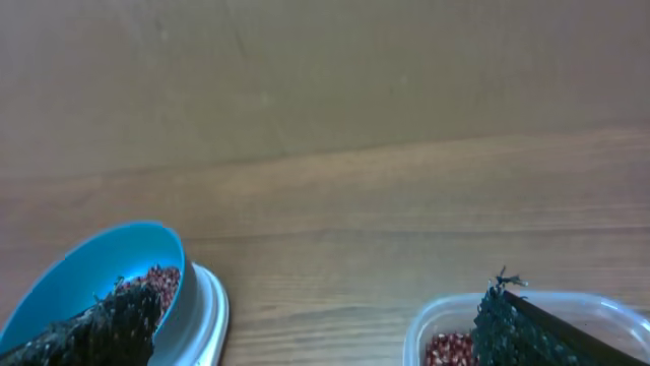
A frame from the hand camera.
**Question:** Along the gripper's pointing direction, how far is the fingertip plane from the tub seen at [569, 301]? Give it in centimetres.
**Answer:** 10

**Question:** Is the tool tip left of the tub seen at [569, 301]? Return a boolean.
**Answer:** true

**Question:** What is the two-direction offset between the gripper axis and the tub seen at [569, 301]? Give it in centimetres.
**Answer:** right by 17, down by 10

